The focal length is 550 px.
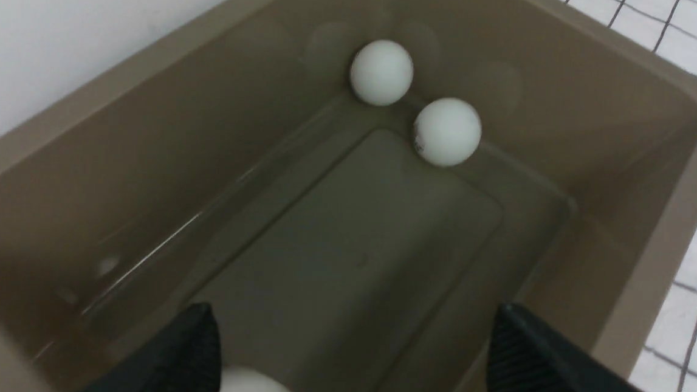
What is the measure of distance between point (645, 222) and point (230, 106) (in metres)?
0.208

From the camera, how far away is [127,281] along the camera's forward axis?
0.283 metres

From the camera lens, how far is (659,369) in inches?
11.44

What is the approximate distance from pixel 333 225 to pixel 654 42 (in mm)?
328

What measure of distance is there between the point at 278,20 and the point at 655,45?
332mm

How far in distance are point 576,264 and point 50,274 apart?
0.247 meters

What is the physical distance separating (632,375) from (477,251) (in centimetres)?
10.1

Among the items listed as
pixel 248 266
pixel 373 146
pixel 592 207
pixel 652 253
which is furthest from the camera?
pixel 373 146

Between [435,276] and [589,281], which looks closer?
[589,281]

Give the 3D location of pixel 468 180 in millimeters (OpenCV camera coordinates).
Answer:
(76, -10, 348)

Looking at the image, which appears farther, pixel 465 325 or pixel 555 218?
pixel 555 218

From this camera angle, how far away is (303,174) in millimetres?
337

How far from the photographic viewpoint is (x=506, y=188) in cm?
34.8

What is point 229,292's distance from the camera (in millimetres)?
286

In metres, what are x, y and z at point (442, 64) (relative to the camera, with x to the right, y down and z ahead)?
(0.062, -0.086, 0.362)

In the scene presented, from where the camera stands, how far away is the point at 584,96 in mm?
315

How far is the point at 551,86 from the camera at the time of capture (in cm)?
32.4

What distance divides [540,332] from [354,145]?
0.263 metres

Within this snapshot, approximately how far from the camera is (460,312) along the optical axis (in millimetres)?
295

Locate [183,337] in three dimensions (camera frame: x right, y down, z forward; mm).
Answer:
(-29, 25, 96)

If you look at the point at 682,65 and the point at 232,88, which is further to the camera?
the point at 682,65

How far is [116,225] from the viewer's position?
0.264 metres

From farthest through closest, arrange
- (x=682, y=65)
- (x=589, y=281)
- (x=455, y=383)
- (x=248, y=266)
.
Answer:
(x=682, y=65), (x=248, y=266), (x=455, y=383), (x=589, y=281)
